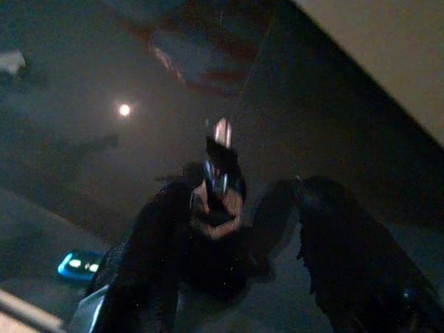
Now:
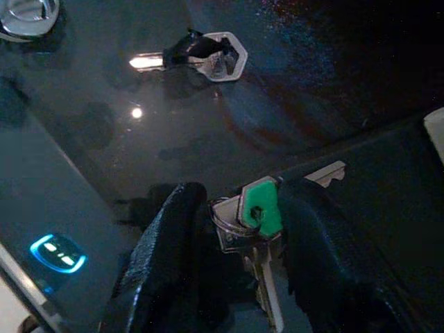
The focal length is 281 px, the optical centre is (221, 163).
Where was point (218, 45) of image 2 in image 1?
moved
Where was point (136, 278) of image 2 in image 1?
on the gripper
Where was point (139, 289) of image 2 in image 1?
on the gripper
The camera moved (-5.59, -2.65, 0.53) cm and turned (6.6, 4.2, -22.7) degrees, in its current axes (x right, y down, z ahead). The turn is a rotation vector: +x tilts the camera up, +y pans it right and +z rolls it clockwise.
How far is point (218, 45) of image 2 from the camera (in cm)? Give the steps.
Match in image 1: it moved, so can't triangulate
Depth by eye ≈ 10.9 cm
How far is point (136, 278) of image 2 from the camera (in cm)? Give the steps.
Match in image 1: it moves with the camera, so can't triangulate
Depth by eye ≈ 6.2 cm
